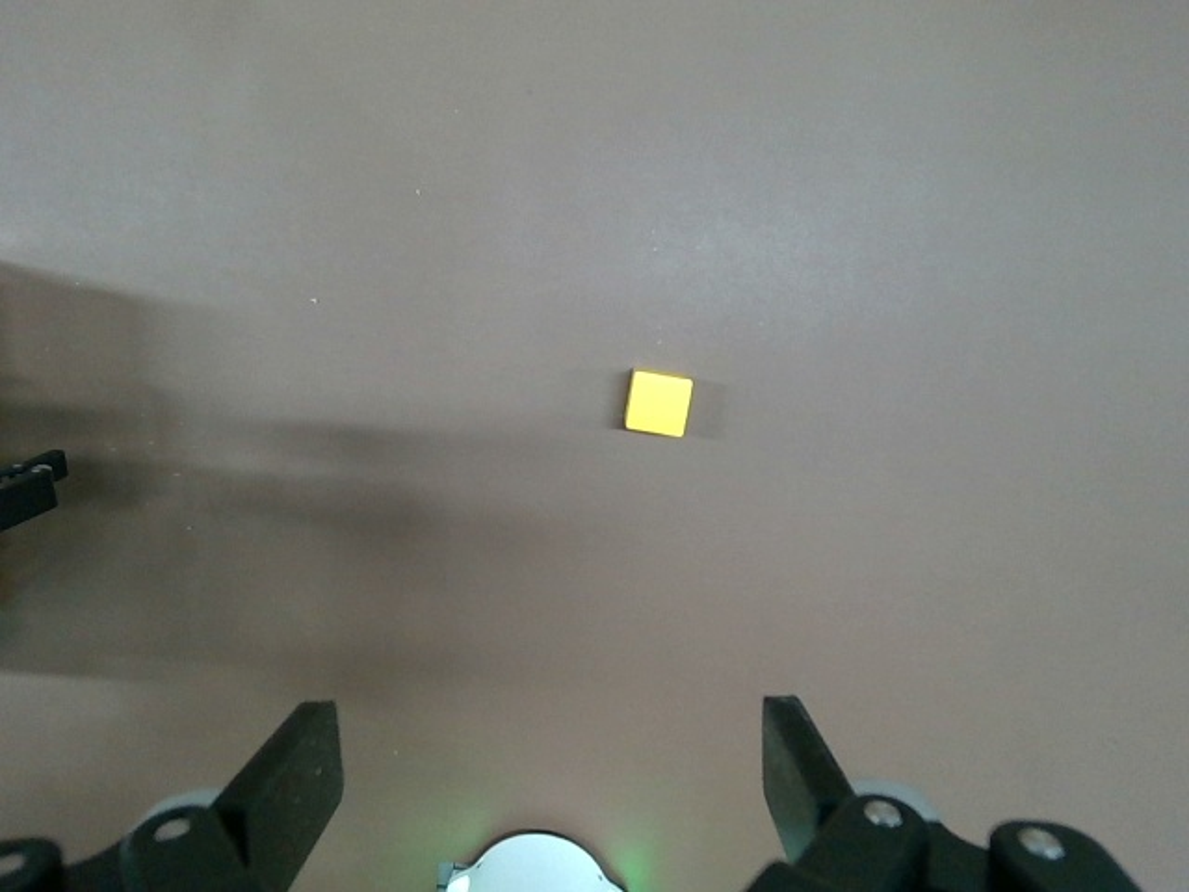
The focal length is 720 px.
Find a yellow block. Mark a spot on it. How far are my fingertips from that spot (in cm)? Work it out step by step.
Where the fingertips would meet: pixel (551, 710), depth ≈ 16.4 cm
Yellow block: pixel (658, 398), depth ≈ 61.4 cm
Ahead = object depth - fingertip depth = 61.4 - 16.4 = 45.0 cm
Right of the fingertips ≈ 6.1 cm
Down from the fingertips ≈ -10.3 cm
Distance = √(ahead² + right² + down²) = √(45.0² + 6.1² + (-10.3)²) = 46.6 cm
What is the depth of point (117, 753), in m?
0.745
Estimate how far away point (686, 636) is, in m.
0.701
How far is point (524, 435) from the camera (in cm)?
67.1
